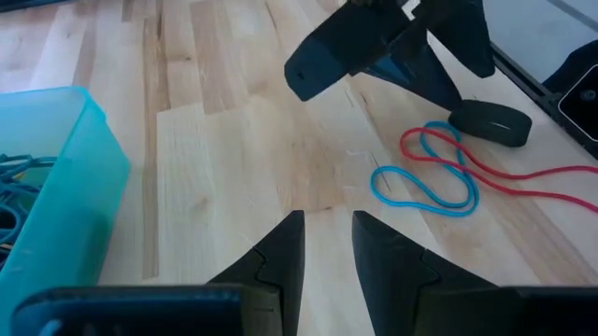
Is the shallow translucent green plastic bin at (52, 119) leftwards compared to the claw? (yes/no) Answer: yes
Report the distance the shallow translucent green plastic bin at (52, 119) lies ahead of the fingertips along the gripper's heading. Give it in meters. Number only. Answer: 0.12
